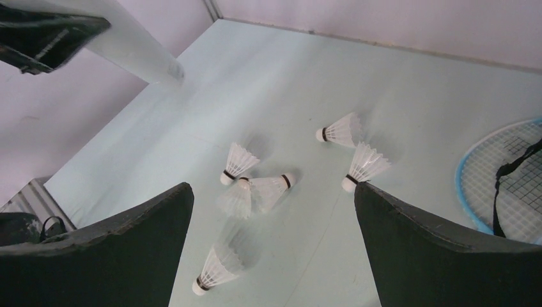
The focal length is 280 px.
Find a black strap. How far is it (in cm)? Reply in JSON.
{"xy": [509, 167], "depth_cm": 38.6}
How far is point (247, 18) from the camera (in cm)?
85.7
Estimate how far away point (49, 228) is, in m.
0.566
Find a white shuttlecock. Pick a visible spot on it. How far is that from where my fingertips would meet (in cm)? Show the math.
Where the fingertips would meet: at (271, 187), depth ≈ 14.9 cm
White shuttlecock: at (369, 164), depth ≈ 43.0 cm
Forward = object depth − fingertip depth = 43.0 − 14.9 = 28.1 cm
Right of the fingertips ≈ 15.1 cm
Down from the fingertips ≈ -0.1 cm
Distance = √(forward² + right² + down²) = √(28.1² + 15.1² + (-0.1)²) = 31.9 cm
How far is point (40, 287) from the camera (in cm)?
5.5
